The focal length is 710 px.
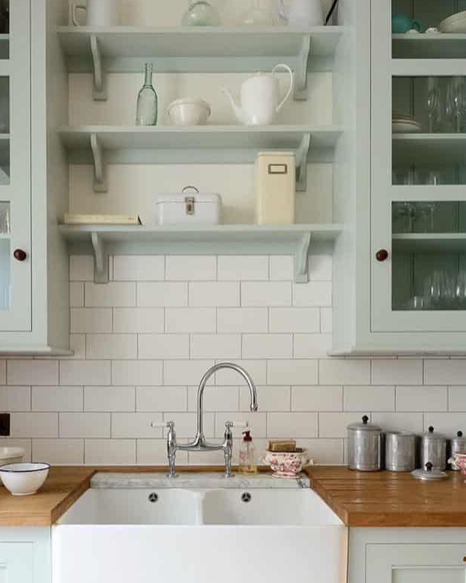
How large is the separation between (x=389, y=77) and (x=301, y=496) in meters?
1.33

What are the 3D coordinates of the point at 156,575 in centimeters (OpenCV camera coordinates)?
(-19, 71, 177)

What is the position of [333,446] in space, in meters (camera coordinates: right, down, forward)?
(0.35, 0.55, 2.53)

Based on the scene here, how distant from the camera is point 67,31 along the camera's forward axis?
230cm

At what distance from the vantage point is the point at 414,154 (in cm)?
222

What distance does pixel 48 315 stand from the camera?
7.00ft

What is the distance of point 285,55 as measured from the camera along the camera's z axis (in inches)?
99.5

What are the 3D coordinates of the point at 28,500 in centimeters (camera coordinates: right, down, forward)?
(-55, 56, 189)

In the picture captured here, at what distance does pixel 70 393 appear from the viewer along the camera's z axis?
249 cm

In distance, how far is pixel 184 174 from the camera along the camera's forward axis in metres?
2.55

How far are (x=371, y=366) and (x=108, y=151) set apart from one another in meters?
1.20

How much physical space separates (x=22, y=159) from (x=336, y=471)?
1.42 m

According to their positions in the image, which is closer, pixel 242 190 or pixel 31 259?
pixel 31 259

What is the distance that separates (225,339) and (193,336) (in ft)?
0.38

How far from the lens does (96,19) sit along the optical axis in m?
2.38

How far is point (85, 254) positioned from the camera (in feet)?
8.21

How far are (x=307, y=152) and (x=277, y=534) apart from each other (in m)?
1.30

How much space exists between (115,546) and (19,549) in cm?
25

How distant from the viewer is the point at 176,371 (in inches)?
98.8

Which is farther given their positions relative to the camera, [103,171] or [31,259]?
[103,171]
